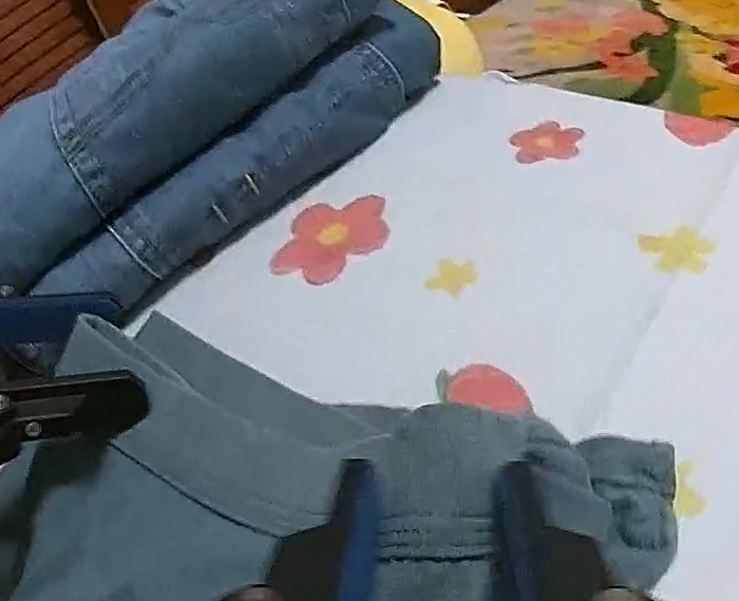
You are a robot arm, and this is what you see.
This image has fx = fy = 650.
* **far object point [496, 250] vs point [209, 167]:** point [209, 167]
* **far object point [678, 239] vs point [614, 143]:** point [614, 143]
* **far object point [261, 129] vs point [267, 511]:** point [261, 129]
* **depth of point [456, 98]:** 0.324 meters
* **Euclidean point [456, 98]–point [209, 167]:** 0.130 meters
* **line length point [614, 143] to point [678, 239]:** 0.067 meters
